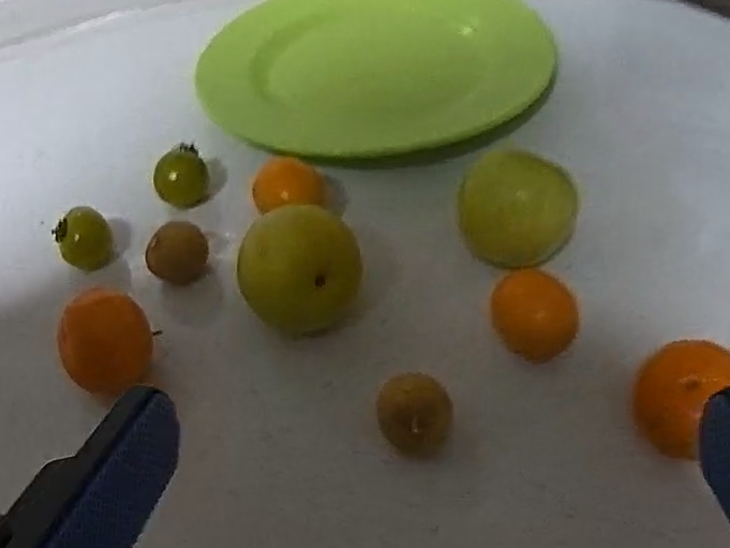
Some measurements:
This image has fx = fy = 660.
If the image were rotated 180 degrees in its own plane, which side of the small brown fruit seen at (415, 415) would the orange seen at (686, 397) be on, right or left?
Left.
To close the gap between the small brown fruit seen at (415, 415) and the orange seen at (686, 397) by moving only the orange seen at (686, 397), which way should the arm slide it in the image, right or left?
Left.
